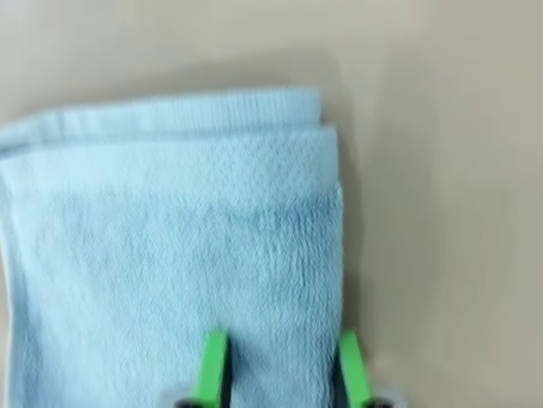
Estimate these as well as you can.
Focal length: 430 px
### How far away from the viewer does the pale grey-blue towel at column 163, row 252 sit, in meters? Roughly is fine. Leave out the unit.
0.14

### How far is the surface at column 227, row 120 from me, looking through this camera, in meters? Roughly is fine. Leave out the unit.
0.13

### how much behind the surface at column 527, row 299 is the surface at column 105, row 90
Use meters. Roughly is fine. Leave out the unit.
0.04

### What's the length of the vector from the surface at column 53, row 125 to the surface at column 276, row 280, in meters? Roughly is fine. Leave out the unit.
0.10

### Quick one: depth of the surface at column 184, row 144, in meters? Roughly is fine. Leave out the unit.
0.13

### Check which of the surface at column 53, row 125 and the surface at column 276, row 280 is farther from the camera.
surface at column 53, row 125

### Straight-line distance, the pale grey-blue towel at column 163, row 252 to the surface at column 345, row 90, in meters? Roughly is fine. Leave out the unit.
0.08

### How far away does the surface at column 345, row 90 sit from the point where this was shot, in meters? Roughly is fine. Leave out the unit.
0.14

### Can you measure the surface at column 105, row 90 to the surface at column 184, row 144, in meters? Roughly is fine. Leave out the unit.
0.07

